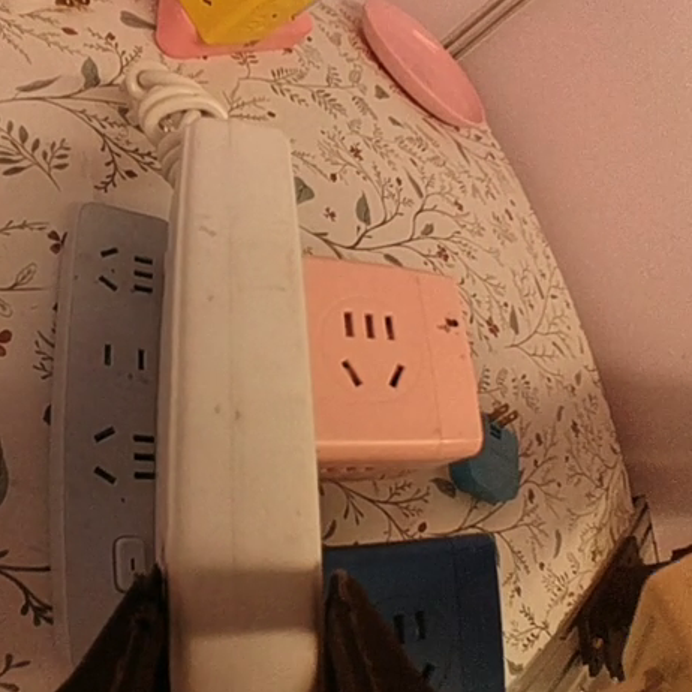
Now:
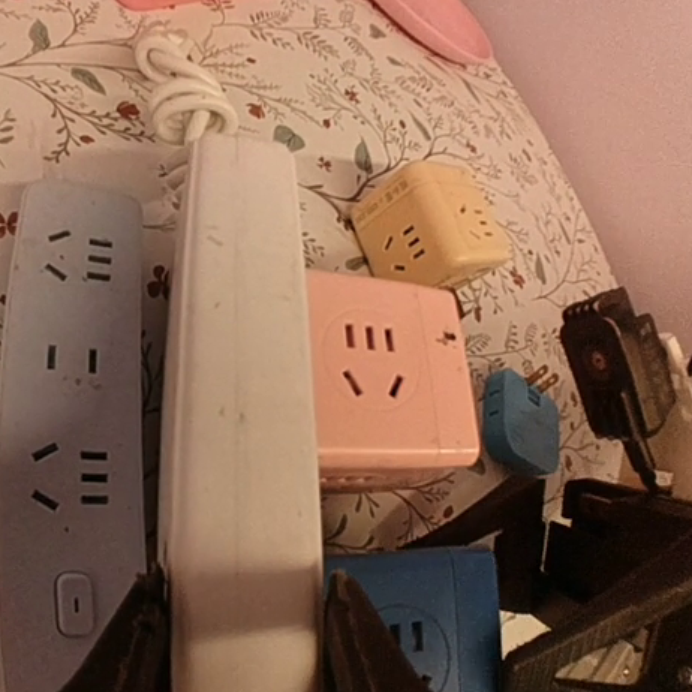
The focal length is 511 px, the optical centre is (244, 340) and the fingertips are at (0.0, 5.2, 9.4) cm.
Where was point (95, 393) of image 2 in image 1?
[144, 386]
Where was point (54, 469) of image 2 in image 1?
[112, 449]
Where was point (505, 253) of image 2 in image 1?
[483, 303]
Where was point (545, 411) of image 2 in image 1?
[507, 445]
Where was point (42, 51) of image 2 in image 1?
[93, 88]
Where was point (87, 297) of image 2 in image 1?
[134, 305]
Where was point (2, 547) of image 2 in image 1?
[65, 514]
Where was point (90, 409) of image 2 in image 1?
[140, 400]
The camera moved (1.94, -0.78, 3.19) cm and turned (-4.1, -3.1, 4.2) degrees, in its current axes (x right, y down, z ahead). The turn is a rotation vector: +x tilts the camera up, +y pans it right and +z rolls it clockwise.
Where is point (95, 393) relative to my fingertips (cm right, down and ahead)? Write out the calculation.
In image 1: (144, 386)
Lens distortion: small
Without the rotation = (144, 386) rotated by (4.1, 3.1, -4.2) degrees = (175, 355)
Disparity in x = 175 − 95 = 80 px
Pixels from centre = 175 − 244 = -69 px
Depth = (focal length × move right − pixels from centre × move ahead) ÷ disparity = (511 × 1.94 − (-69) × 3.19) ÷ 80 = (991.34 − (-220.11)) ÷ 80 = 1211.45 ÷ 80 = 15.1 cm
Right of the camera ≈ -4.6 cm
Down from the camera ≈ 1.6 cm
Offset = (right, down, depth) − fingertips = (-4.6, 1.6, 15.1) − (0.0, 5.2, 9.4) = (-4.6, -3.6, 5.7) cm
Would the fingertips close on that exact spot? no
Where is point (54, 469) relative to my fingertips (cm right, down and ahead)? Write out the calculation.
In image 1: (112, 449)
Lens distortion: significant, but it mostly cancels in the depth
Without the rotation = (112, 449) rotated by (4.1, 3.1, -4.2) degrees = (149, 418)
Disparity in x = 149 − 54 = 95 px
Pixels from centre = 149 − 244 = -95 px
Depth = (focal length × move right − pixels from centre × move ahead) ÷ disparity = (511 × 1.94 − (-95) × 3.19) ÷ 95 = (991.34 − (-303.05)) ÷ 95 = 1294.39 ÷ 95 = 13.6 cm
Right of the camera ≈ -5.4 cm
Down from the camera ≈ 3.7 cm
Offset = (right, down, depth) − fingertips = (-5.4, 3.7, 13.6) − (0.0, 5.2, 9.4) = (-5.4, -1.5, 4.2) cm
Would the fingertips close on that exact spot? no
